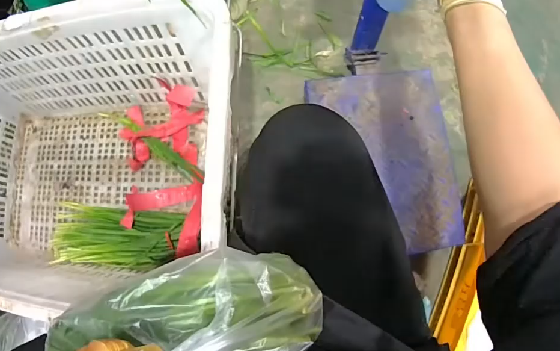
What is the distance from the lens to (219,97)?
449mm

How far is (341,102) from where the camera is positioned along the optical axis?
2.366 ft

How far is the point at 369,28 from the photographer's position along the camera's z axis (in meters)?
0.658

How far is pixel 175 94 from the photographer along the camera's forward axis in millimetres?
806

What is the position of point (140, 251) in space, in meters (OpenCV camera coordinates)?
(-0.286, 0.158, 0.715)

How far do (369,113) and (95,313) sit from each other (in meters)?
0.603

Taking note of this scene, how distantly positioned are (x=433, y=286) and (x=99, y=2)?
83.1cm

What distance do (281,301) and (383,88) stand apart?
1.888ft

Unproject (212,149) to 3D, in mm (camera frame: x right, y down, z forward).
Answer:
(-80, -31, 435)

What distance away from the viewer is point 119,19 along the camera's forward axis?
51.6 cm

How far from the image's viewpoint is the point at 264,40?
0.829m

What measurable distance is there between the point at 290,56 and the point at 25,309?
2.383ft

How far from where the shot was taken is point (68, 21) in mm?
503

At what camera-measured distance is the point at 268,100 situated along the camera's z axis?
81.2 cm

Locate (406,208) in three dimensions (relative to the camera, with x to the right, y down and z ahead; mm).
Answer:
(246, 64, 690)

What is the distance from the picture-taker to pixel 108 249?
0.710 metres
